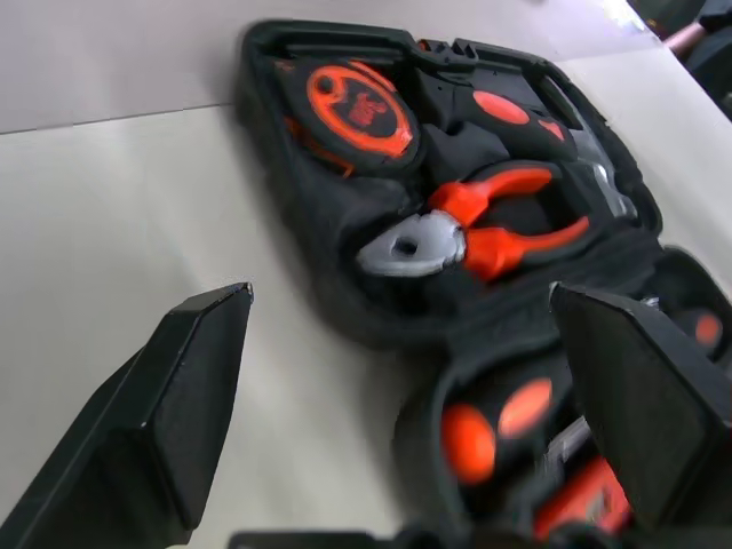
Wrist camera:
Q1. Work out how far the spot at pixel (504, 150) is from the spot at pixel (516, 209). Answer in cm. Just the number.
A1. 3.2

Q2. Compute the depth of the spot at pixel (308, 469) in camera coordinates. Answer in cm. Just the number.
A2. 13.1

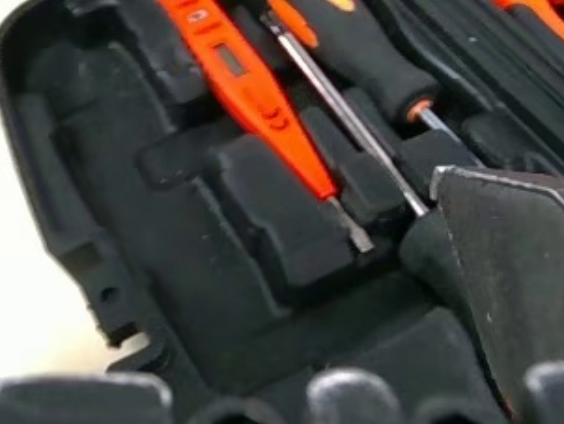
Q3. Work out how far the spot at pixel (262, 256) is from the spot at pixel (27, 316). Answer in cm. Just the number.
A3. 7.1

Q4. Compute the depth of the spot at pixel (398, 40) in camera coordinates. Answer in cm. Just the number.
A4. 24.9

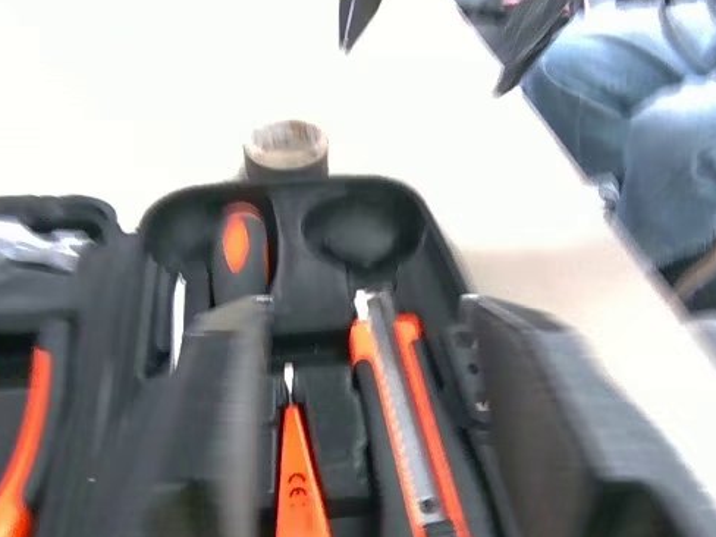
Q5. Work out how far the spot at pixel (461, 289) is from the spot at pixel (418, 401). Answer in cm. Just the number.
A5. 5.4

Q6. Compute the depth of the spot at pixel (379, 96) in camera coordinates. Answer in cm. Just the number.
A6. 37.7

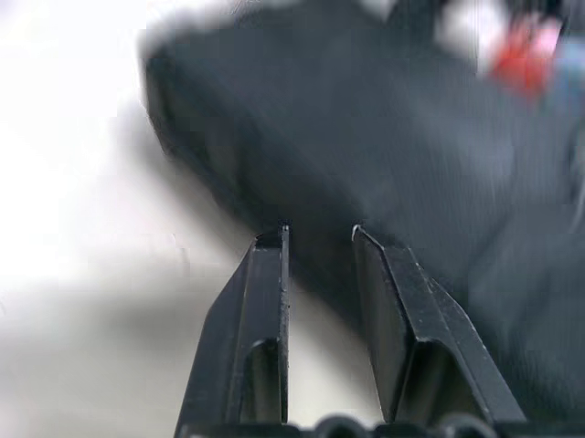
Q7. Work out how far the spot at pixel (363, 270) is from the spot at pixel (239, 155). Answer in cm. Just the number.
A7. 5.6

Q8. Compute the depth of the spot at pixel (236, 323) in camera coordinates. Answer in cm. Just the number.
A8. 6.3

